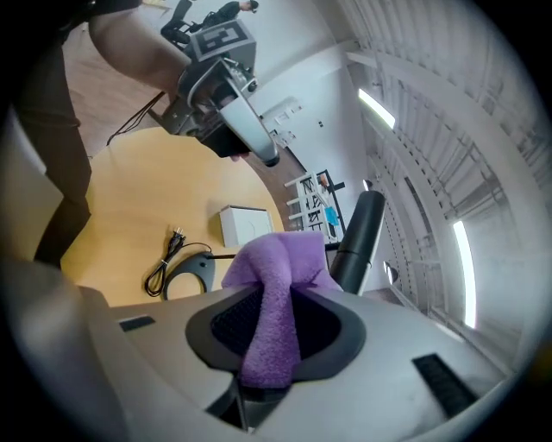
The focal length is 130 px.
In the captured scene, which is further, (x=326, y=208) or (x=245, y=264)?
(x=326, y=208)

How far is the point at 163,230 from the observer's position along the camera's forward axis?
31.0 cm

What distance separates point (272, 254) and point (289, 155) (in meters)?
4.28

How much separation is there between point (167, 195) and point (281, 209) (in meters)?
2.26

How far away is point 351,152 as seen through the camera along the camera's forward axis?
3.88 meters

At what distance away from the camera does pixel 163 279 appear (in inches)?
10.77

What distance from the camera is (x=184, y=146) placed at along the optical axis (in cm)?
41.8

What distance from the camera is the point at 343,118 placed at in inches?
111.23

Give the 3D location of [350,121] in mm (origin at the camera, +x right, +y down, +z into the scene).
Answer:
(2084, -2803, 2866)

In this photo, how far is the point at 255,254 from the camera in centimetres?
10.3

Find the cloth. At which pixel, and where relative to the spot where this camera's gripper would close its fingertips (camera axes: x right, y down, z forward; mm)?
(276, 286), offset (6, -3, -16)

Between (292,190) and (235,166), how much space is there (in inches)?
107.01

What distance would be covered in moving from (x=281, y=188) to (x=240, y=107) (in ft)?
9.05

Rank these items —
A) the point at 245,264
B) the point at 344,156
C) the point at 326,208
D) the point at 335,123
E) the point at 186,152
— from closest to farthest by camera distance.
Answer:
the point at 245,264
the point at 186,152
the point at 326,208
the point at 335,123
the point at 344,156

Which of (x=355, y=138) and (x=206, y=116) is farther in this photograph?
(x=355, y=138)

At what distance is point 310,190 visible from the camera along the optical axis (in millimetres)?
3735

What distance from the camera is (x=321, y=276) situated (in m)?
0.10

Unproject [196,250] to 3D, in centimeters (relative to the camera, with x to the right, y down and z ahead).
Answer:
(-27.1, 10.5, 38.2)
